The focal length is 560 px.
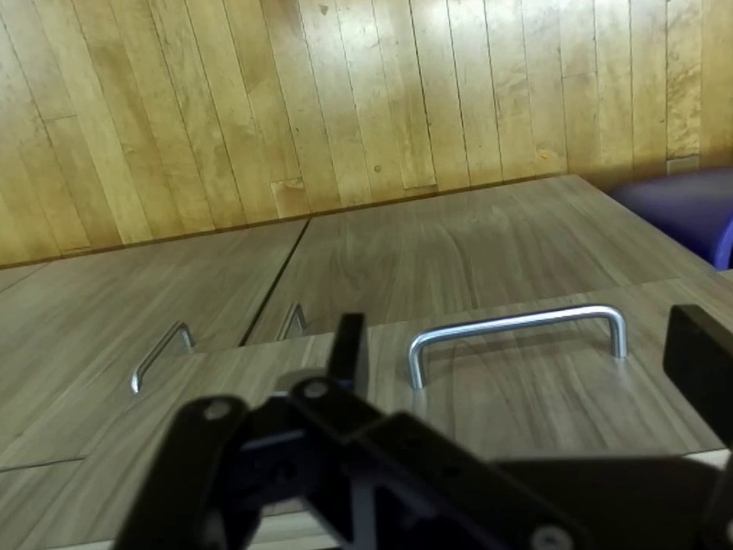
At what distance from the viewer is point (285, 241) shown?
0.81 meters

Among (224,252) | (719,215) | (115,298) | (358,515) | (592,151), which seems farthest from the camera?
(592,151)

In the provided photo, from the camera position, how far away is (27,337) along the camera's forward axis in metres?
0.63

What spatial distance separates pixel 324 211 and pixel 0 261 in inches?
23.28

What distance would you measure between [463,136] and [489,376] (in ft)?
2.28

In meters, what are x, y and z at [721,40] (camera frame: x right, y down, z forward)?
(0.571, -0.378, 0.861)

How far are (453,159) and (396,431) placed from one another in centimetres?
88.9

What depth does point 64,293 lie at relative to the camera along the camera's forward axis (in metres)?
0.76

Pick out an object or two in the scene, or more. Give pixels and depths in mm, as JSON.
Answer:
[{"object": "purple bin", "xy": [683, 198], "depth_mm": 600}]

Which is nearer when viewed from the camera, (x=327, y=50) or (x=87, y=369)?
(x=87, y=369)

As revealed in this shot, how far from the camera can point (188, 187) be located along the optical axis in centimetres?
99.0

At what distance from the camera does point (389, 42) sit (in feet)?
2.93

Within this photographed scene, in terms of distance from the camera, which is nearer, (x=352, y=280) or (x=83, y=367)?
(x=83, y=367)

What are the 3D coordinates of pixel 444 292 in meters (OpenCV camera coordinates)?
(0.076, 0.017, 0.537)

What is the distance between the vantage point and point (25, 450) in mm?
417

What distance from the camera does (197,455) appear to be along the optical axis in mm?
99

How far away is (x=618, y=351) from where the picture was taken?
11.68 inches

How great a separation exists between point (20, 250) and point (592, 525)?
1167mm
